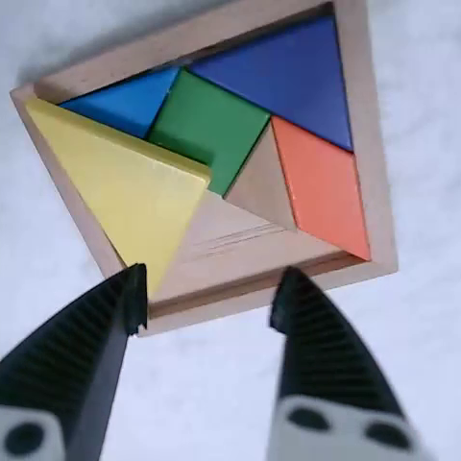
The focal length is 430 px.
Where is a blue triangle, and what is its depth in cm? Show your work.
Position in the image: (127, 106)
Edge pixels: (118, 84), (135, 136)
Size in pixels = sqrt((135 - 118)^2 + (136 - 84)^2) = 55 px
Physical size: about 1.9 cm
Depth = focal length * physical size / size in pixels = 430 * 1.9 / 55 = 14.9 cm
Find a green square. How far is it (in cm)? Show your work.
Position in the image: (206, 124)
Edge pixels: (160, 110), (246, 155)
Size in pixels = sqrt((246 - 160)^2 + (155 - 110)^2) = 97 px
Physical size: about 3.6 cm
Depth = focal length * physical size / size in pixels = 430 * 3.6 / 97 = 16.0 cm
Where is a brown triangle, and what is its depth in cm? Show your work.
Position in the image: (259, 191)
Edge pixels: (230, 188), (283, 175)
Size in pixels = sqrt((283 - 230)^2 + (188 - 175)^2) = 55 px
Physical size: about 2.0 cm
Depth = focal length * physical size / size in pixels = 430 * 2.0 / 55 = 15.6 cm
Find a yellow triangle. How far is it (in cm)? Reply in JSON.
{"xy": [141, 189], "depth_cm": 17.1}
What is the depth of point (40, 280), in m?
0.200
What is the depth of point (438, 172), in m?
0.171
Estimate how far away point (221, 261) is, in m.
0.190
